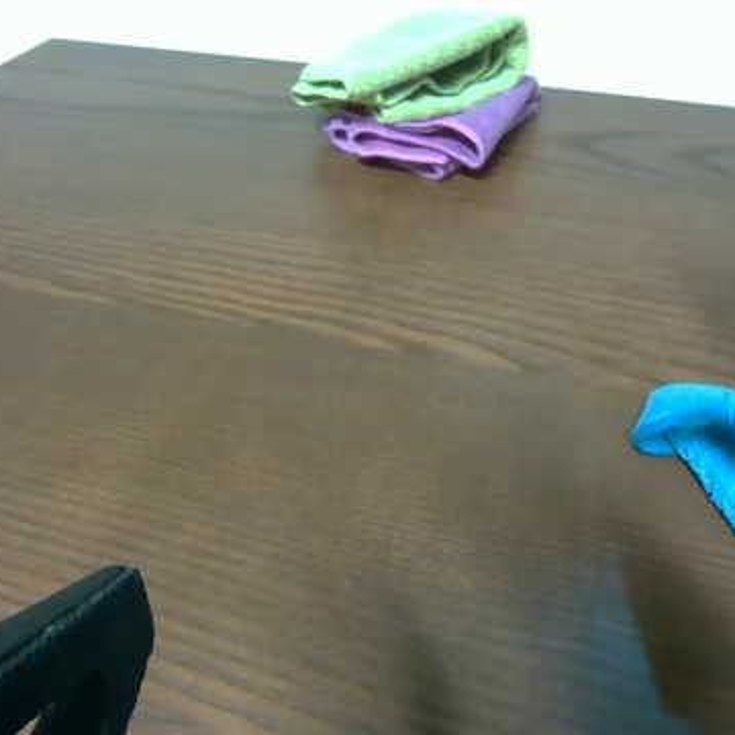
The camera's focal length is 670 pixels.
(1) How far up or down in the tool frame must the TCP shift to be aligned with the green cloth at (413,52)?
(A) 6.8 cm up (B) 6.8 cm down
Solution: A
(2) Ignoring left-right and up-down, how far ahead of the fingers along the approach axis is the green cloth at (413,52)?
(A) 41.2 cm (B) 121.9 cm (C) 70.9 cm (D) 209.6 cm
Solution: A
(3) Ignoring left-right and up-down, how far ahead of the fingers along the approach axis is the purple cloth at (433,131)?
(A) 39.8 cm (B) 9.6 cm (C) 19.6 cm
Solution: A
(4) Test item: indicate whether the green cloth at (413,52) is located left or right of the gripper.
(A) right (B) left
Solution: B
